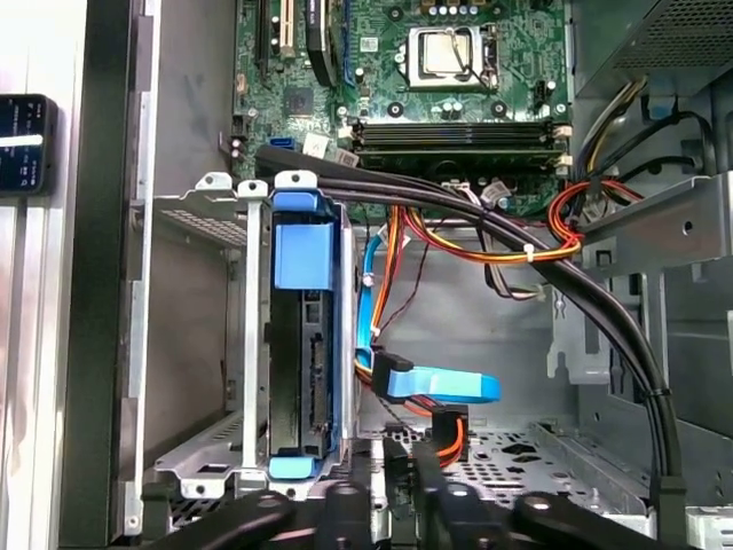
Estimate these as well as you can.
Q: How much is the distance from the disk at pixel (304, 344) to pixel (353, 529)? [millimeters] A rough figure will do.
A: 98mm.
Q: farther from camera: pixel (583, 214) than pixel (113, 252)?
A: Yes.
Q: Camera distance of the disk at pixel (304, 344)? [millimeters] A rough figure will do.
A: 183mm.
Q: What is the distance between the camera and pixel (417, 320)? [millimeters] A rough figure will do.
A: 332mm.
